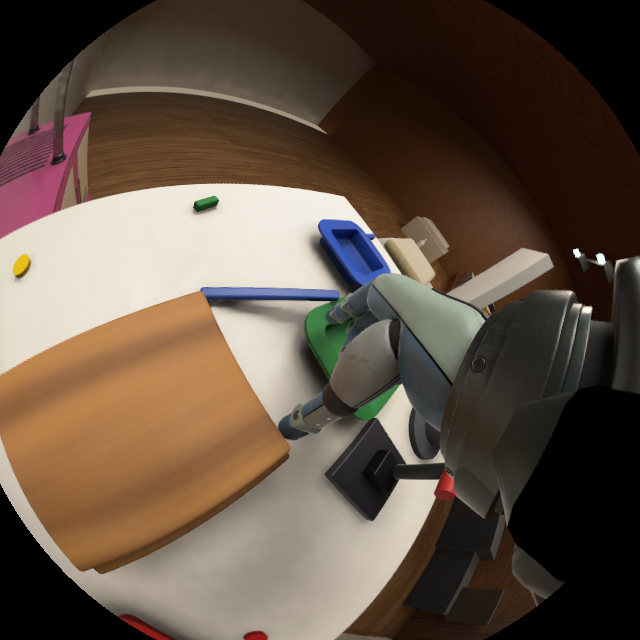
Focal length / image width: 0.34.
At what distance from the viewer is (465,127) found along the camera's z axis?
2.596 metres

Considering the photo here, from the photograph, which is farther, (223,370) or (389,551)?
(389,551)

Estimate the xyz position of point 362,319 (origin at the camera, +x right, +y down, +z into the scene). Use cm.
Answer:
(2.8, 0.0, 14.3)

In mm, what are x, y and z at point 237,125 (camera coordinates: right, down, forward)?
(-1117, -2634, 1939)

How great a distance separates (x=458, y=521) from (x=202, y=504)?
2475mm

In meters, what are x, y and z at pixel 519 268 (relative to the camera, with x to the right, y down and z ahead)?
(0.742, -0.192, 0.547)

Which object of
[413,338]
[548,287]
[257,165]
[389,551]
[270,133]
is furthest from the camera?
[548,287]

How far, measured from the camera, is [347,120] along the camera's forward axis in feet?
13.509

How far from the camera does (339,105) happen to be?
3.985 m

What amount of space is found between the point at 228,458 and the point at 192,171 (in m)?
1.876

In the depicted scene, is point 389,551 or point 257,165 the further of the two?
point 257,165

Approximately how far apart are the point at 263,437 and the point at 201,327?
0.063 meters

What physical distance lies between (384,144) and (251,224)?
5.831 meters

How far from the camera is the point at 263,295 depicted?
192 mm

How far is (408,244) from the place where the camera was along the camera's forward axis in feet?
3.342

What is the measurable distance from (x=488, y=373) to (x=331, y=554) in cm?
24.2

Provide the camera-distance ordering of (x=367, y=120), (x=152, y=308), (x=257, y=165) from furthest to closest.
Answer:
1. (x=367, y=120)
2. (x=257, y=165)
3. (x=152, y=308)

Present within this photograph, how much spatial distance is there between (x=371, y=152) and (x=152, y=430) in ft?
20.102

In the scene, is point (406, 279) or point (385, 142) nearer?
point (406, 279)

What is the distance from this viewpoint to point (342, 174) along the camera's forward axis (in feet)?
10.035

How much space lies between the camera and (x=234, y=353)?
17.5cm

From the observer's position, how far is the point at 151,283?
0.487 feet

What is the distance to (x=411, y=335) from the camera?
6.4cm
